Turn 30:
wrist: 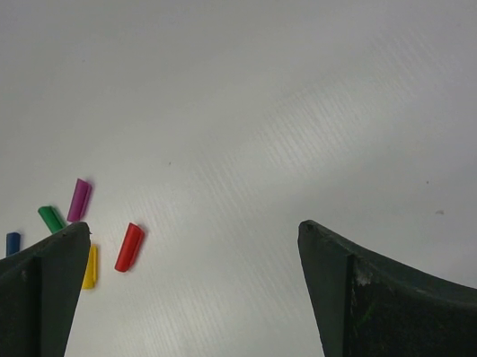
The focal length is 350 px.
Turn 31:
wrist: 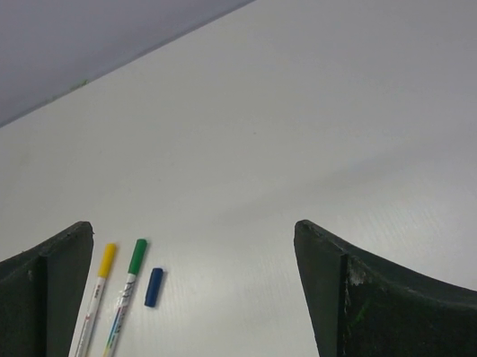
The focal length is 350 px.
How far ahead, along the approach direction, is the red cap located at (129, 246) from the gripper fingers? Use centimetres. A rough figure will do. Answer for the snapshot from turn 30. 7 cm
